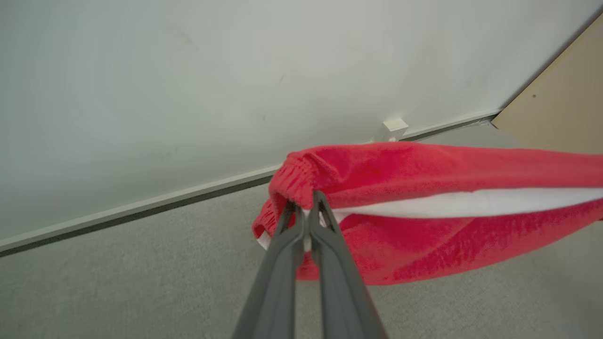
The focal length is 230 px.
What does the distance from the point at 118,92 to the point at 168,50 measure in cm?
7.8

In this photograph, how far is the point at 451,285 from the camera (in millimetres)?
248

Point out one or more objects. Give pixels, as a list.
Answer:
- tan panel [560,108]
- skirting board [141,207]

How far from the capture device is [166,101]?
0.297 meters

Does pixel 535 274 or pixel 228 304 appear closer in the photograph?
pixel 228 304

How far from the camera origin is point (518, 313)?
9.39 inches

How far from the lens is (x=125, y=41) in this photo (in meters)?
0.227

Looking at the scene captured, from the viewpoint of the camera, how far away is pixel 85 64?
22.6cm

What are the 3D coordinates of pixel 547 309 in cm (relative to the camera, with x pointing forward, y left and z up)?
(24.9, -28.7, -16.7)

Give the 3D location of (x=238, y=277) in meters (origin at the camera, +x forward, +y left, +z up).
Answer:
(0.227, 0.062, -0.110)

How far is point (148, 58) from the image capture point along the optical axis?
24.9 cm

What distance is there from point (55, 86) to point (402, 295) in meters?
0.416

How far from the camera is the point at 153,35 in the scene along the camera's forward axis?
0.235 metres

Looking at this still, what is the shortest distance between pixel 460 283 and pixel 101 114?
46.0 cm

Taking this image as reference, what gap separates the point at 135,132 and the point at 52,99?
0.300 feet

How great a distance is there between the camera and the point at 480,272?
0.866 ft
